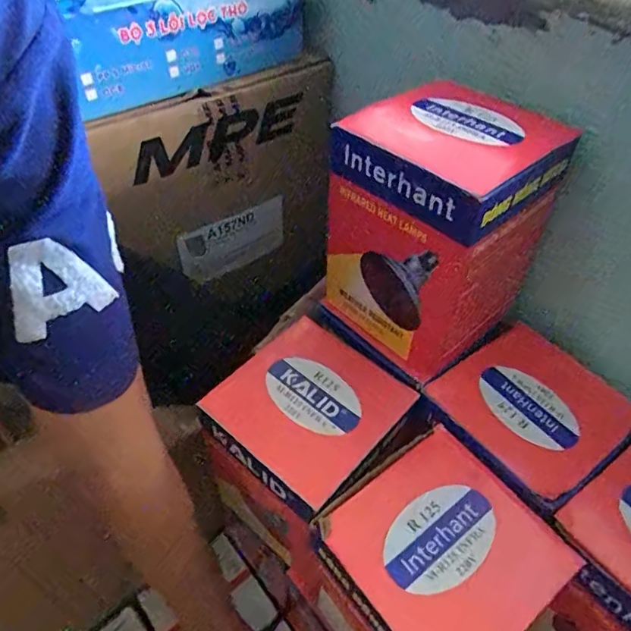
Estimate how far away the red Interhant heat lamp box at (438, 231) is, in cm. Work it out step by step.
Edges: (514, 103), (406, 373)
Real size ≈ 22.1 cm
Size in the image = √((514 − 406)² + (373 − 103)²) = 291 px
Focal length ≈ 520 px
Depth = focal length × real size ÷ size in the image = 520 × 22.1 ÷ 291 = 39.5 cm
